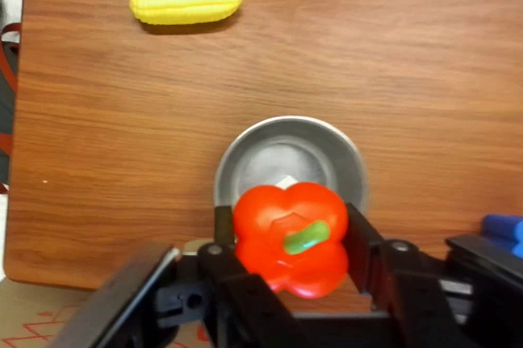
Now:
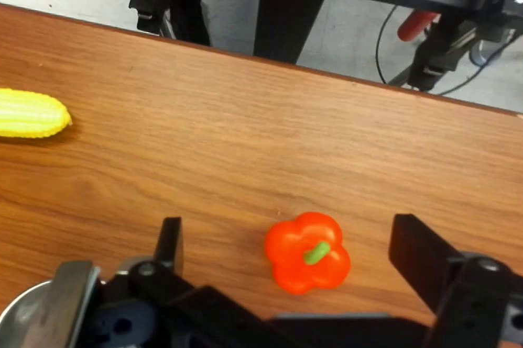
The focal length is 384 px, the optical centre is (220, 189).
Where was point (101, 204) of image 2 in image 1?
[270, 76]
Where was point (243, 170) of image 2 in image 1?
[389, 33]
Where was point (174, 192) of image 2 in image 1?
[331, 58]
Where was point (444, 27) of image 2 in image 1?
out of view
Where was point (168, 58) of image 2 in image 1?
out of view
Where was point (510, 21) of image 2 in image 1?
out of view
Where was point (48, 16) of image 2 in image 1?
out of view
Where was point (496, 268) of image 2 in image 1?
on the gripper
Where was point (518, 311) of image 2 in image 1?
on the gripper
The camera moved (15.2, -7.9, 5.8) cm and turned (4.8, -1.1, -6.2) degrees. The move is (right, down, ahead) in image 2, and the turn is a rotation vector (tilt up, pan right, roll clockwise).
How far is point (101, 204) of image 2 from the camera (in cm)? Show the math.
Same point in image 1: (270, 76)
Lens distortion: small
With the camera's turn undone = (270, 76) rotated by (-4.8, 1.1, 6.2) degrees = (286, 116)
Disparity in x = 286 - 101 = 185 px
Pixels from centre = 286 - 220 = 66 px
Depth = (focal length * move right - pixels from centre * move ahead) / disparity = (384 * 15.2 - 66 * 5.8) / 185 = (5836.8 - 382.8) / 185 = 5454 / 185 = 29.5 cm
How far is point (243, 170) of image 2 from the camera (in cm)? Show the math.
Same point in image 1: (389, 33)
Lens distortion: small
With the camera's turn undone = (389, 33) rotated by (-4.8, 1.1, 6.2) degrees = (407, 87)
Disparity in x = 407 - 243 = 164 px
Pixels from centre = 407 - 220 = 187 px
Depth = (focal length * move right - pixels from centre * move ahead) / disparity = (384 * 15.2 - 187 * 5.8) / 164 = (5836.8 - 1084.6) / 164 = 4752.2 / 164 = 29.0 cm
